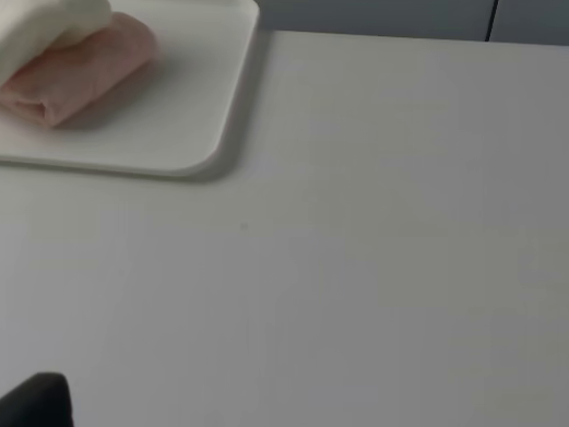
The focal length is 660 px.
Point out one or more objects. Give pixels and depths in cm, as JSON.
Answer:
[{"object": "cream-white towel", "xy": [24, 13], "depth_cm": 49.9}, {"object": "tray", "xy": [178, 121], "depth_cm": 55.5}, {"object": "pink towel", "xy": [84, 72], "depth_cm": 54.0}]

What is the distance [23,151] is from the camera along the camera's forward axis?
0.529 meters

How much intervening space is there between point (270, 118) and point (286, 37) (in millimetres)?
114

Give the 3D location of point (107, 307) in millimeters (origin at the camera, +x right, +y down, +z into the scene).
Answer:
(-113, 60, 431)

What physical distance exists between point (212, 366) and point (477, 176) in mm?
251

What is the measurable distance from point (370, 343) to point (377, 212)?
10.9 centimetres

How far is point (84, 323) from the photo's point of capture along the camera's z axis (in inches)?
16.66

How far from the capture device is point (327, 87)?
1.894 feet

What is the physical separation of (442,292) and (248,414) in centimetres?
15.2

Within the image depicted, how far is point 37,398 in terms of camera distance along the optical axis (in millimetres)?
112

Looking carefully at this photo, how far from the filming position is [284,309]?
430mm

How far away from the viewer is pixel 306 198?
0.494 m

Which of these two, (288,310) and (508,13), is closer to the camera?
(288,310)

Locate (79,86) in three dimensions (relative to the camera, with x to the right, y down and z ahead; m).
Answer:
(-0.161, -0.100, 0.536)

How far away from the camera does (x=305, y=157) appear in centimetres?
52.1

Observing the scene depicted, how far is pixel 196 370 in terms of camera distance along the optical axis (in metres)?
0.402

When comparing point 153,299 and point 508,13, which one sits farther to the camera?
point 508,13
